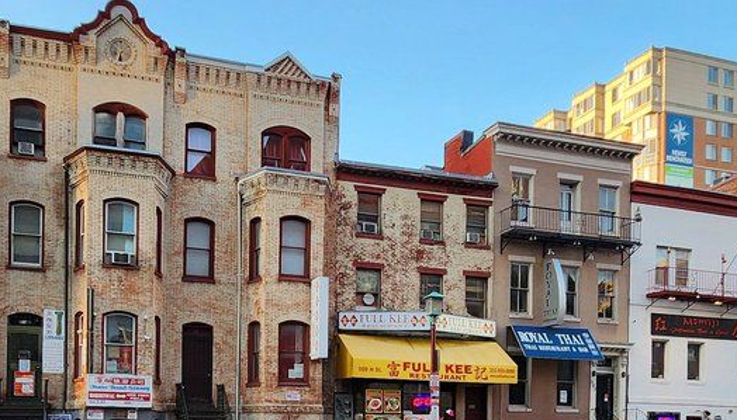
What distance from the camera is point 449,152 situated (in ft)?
109

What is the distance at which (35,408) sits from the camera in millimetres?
20351

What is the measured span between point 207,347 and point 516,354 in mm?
11163

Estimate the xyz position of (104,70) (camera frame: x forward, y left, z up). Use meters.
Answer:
(24.19, 8.10, 4.23)

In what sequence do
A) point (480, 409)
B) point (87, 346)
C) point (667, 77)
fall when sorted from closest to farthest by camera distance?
1. point (87, 346)
2. point (480, 409)
3. point (667, 77)

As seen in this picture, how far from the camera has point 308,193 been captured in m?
25.3

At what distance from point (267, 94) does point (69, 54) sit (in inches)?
249

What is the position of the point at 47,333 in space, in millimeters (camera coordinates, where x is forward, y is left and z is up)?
(21617, 9104, -3485)

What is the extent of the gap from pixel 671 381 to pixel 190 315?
1898 centimetres

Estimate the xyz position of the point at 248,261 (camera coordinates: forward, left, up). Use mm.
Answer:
(25240, 3886, -1676)

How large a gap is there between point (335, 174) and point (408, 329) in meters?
5.68

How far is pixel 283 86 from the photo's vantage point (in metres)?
26.6

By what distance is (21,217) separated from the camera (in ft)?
74.7

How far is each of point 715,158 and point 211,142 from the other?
7084 centimetres

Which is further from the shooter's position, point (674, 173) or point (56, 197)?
point (674, 173)

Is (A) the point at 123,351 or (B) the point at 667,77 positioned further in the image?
(B) the point at 667,77

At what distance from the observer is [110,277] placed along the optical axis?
22239mm

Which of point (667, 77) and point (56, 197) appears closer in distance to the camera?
point (56, 197)

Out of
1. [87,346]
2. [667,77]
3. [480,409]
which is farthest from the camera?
[667,77]

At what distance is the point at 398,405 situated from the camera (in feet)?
84.7

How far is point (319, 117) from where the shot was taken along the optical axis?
88.9ft

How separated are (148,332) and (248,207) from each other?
5.28m

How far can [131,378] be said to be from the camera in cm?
2172
